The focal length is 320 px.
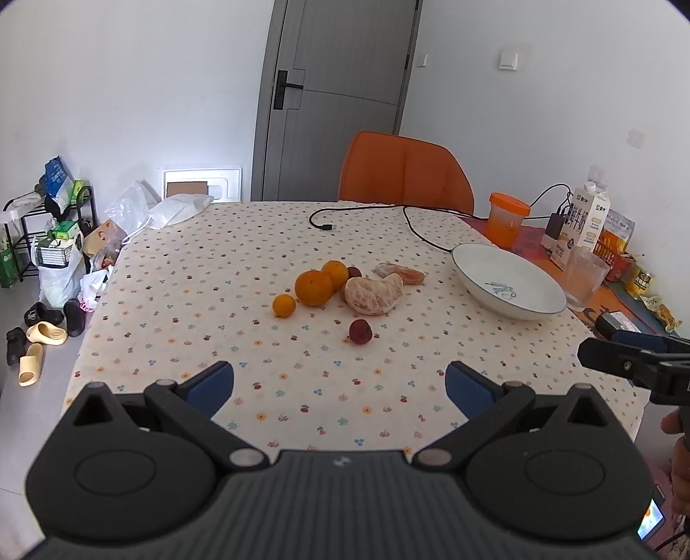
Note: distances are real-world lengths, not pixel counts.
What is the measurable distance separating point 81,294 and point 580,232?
1.967 m

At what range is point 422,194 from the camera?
1003 millimetres

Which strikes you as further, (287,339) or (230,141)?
(230,141)

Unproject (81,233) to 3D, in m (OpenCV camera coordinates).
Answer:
(-1.351, -0.285, 1.248)

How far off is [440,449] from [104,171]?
205.7cm

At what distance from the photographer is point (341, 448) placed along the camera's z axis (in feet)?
0.735

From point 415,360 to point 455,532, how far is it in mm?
292

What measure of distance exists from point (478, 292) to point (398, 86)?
1818mm

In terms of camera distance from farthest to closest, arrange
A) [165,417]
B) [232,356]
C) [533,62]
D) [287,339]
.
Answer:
[533,62]
[287,339]
[232,356]
[165,417]

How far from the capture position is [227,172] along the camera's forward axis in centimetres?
166.9

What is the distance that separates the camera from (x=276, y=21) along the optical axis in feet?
4.143

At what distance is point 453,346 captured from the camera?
0.348 m

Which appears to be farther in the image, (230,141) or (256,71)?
(230,141)

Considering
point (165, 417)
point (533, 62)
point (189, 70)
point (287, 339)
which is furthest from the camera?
point (189, 70)

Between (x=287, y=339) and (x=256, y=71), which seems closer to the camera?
(x=287, y=339)

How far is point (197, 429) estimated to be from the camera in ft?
0.221

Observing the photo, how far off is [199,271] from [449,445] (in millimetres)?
402

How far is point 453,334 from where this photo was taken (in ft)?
1.201

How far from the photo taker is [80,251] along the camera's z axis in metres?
1.257

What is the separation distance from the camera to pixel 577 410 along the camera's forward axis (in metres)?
0.073

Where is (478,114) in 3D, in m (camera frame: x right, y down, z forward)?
(0.630, -0.797, 1.220)

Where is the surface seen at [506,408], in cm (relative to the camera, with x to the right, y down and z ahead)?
(4.6, 3.3, 7.6)

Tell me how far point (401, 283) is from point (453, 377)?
0.277 meters
